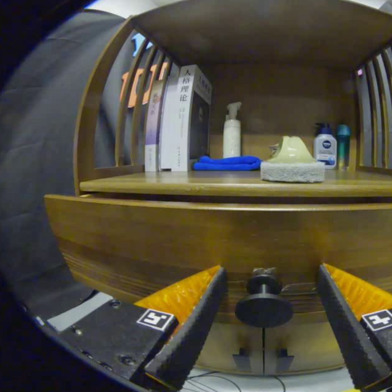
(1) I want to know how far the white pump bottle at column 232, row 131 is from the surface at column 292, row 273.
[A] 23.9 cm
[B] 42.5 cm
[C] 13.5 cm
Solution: B
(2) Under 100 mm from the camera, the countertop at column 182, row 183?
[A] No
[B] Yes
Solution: A
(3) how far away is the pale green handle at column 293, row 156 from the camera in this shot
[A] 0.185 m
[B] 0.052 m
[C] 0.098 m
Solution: A
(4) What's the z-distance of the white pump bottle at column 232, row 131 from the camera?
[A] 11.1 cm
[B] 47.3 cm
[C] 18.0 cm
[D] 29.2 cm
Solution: B
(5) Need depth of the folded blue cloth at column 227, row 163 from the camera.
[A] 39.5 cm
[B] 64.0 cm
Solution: A
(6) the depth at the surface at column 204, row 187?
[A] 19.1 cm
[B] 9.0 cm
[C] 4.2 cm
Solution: A
